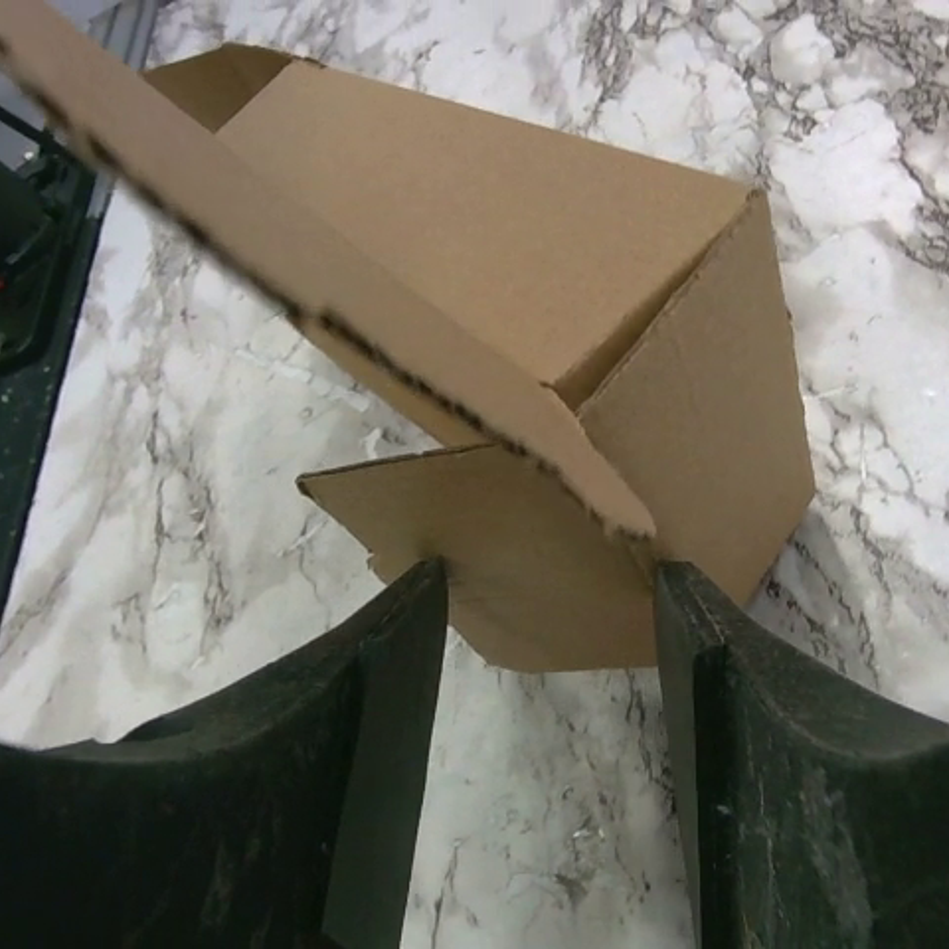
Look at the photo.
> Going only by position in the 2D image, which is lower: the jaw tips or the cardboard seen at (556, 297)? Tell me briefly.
The jaw tips are lower in the 2D image.
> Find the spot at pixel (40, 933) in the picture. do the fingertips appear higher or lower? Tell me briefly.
The fingertips are higher in the picture.
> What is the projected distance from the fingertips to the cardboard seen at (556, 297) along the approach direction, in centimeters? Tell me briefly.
It's 2.4 centimetres.
